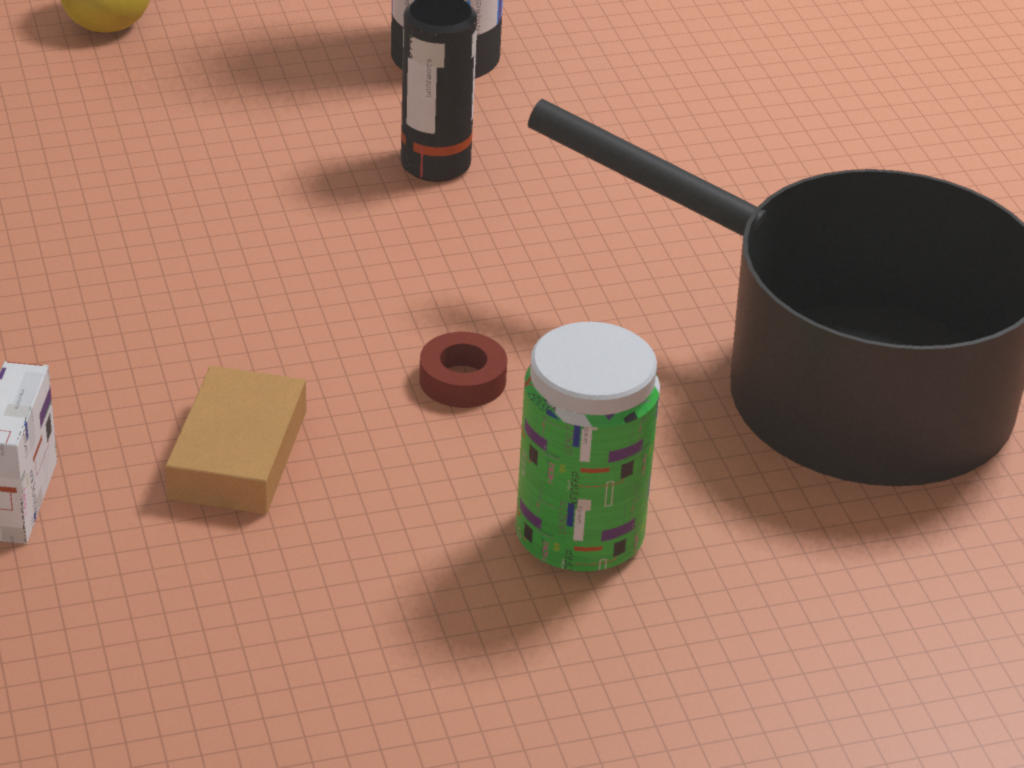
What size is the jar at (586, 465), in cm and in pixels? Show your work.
Real size ~ 15.5 cm
Opposite edges: (579, 571), (596, 322)
Size in pixels = sqrt((596 - 579)**2 + (571 - 322)**2) = 250 px
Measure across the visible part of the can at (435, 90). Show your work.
Real size ~ 5.2 cm
Opposite edges: (402, 90), (473, 91)
Size in pixels = sqrt((473 - 402)**2 + (91 - 90)**2) = 71 px
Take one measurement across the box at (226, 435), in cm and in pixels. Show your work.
Real size ~ 6.9 cm
Opposite edges: (186, 420), (287, 459)
Size in pixels = sqrt((287 - 186)**2 + (459 - 420)**2) = 108 px
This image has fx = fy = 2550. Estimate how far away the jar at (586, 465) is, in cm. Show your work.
Distance = focal length * real size / size in pixels = 2550 * 15.5 / 250 = 158.1 cm
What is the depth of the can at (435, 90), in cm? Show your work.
Distance = focal length * real size / size in pixels = 2550 * 5.2 / 71 = 186.8 cm
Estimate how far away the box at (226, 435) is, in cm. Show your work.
Distance = focal length * real size / size in pixels = 2550 * 6.9 / 108 = 162.9 cm
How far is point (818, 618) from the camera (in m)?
1.551
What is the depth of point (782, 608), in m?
1.556
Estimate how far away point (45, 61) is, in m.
2.010
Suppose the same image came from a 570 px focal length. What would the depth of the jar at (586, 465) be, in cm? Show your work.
Distance = focal length * real size / size in pixels = 570 * 15.5 / 250 = 35.3 cm
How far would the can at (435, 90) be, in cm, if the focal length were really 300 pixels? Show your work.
Distance = focal length * real size / size in pixels = 300 * 5.2 / 71 = 22.0 cm
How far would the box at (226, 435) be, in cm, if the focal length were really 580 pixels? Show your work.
Distance = focal length * real size / size in pixels = 580 * 6.9 / 108 = 37.1 cm
